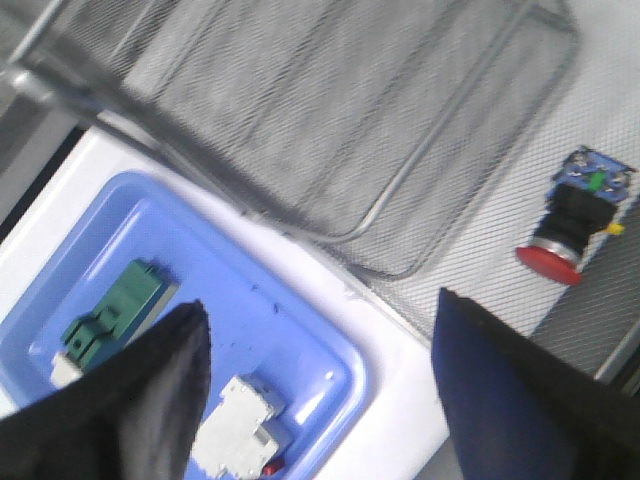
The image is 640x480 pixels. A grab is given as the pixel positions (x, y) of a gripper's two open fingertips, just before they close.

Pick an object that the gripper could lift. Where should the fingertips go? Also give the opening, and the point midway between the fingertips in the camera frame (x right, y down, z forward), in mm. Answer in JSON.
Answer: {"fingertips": [[366, 181], [400, 225]], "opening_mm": 36, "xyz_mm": [40, -9, 315]}

